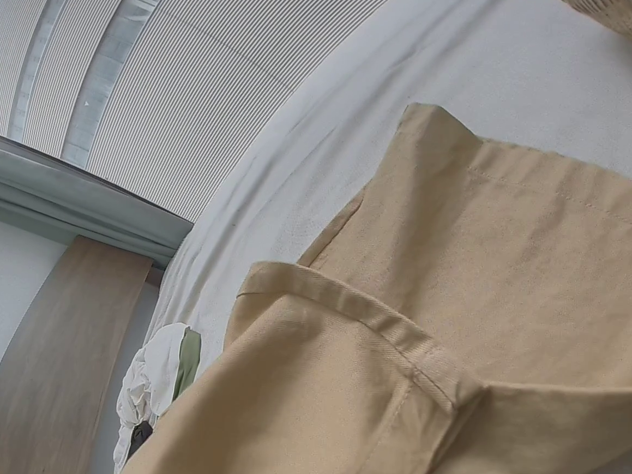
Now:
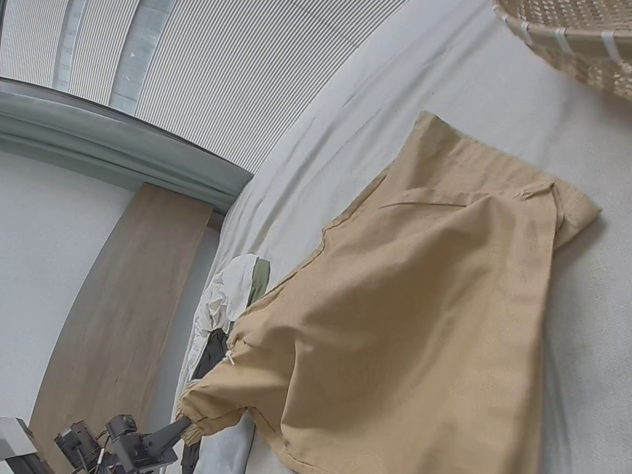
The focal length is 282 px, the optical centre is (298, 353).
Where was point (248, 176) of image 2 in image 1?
[189, 226]
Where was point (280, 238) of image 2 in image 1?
[212, 303]
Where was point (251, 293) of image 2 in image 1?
[179, 377]
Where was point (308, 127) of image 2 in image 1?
[248, 167]
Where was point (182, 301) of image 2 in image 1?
[117, 371]
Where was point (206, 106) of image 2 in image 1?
[142, 151]
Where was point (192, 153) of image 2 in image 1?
[126, 202]
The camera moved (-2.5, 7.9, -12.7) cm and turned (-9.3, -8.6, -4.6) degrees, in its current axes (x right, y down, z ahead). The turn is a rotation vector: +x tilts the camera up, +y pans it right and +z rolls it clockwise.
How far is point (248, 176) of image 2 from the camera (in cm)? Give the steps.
Same point in image 1: (189, 226)
Lens distortion: too large to triangulate
Depth ≈ 121.3 cm
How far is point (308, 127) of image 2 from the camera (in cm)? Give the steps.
Same point in image 1: (248, 167)
Lens distortion: too large to triangulate
Depth ≈ 71.5 cm
